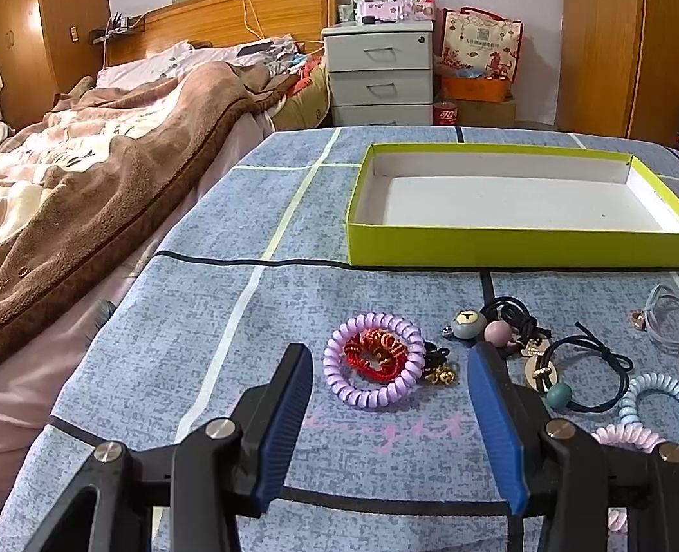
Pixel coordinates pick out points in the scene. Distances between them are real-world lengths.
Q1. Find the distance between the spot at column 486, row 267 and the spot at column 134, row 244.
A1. 0.508 meters.

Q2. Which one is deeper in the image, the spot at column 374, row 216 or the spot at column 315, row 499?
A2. The spot at column 374, row 216.

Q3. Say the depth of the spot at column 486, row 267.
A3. 0.257 meters.

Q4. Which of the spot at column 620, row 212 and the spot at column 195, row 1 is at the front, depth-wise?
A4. The spot at column 620, row 212.

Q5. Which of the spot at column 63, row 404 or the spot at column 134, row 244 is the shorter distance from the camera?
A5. The spot at column 63, row 404.

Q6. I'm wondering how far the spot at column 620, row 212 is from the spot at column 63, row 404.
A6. 0.454 meters.

